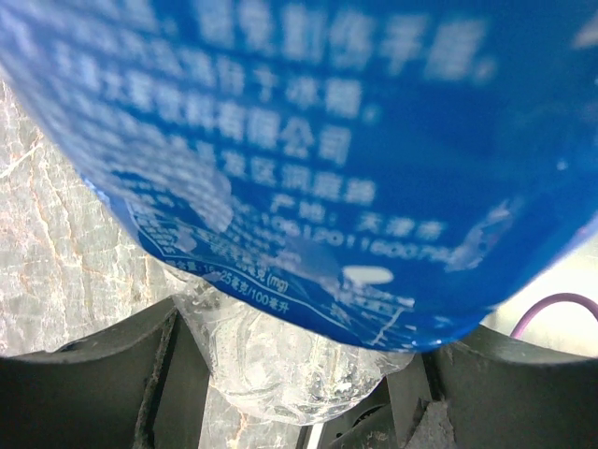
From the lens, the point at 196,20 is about 0.04 m away.
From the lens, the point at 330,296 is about 0.07 m away.
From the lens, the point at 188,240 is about 0.07 m away.
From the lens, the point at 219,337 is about 0.10 m away.
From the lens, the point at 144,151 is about 0.05 m away.
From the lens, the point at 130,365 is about 0.07 m away.
